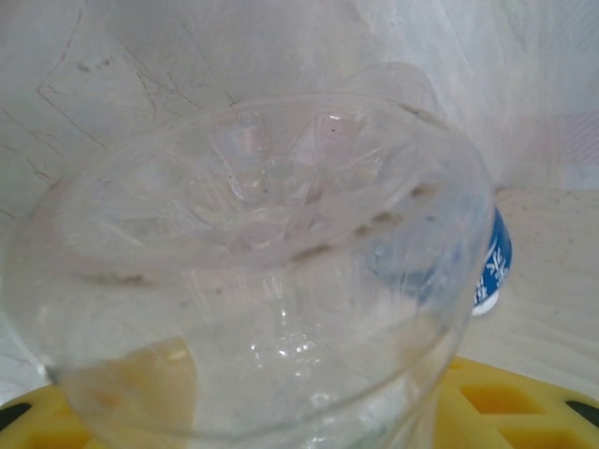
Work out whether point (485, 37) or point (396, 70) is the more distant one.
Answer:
Point (485, 37)
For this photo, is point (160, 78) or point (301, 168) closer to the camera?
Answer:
Point (160, 78)
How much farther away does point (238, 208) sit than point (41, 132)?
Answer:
4.1 cm
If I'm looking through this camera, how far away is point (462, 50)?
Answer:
23.7 cm
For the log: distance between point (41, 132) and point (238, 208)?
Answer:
7.0 cm
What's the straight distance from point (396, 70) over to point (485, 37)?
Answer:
10.1 cm
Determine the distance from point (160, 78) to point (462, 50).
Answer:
20.1 cm
